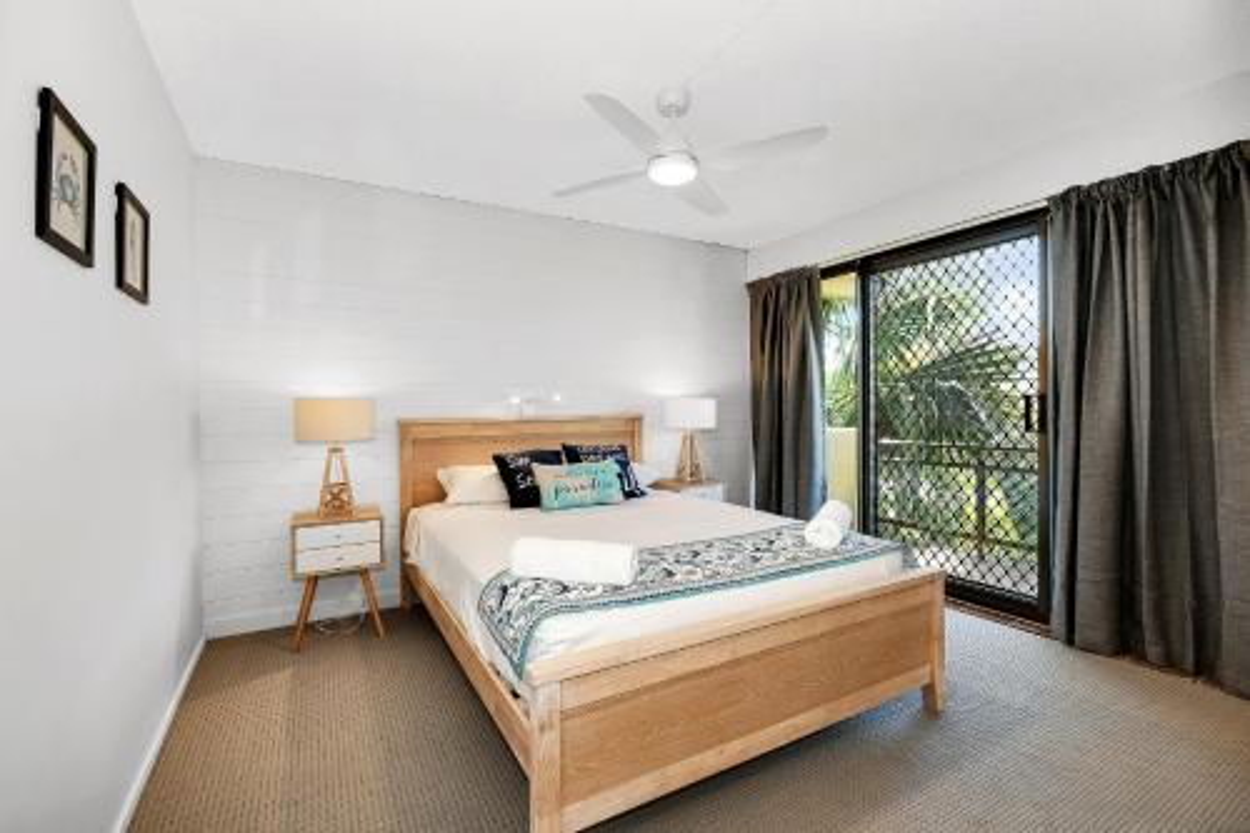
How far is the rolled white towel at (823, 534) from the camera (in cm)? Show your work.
Edge pixels: (803, 534), (848, 534)
Actual span: about 18.5 cm
Span in pixels = 848 - 803 = 45 px
Focal length: about 590 px
Distance from the camera = focal length * actual span / span in pixels = 590 * 18.5 / 45 = 242.6 cm
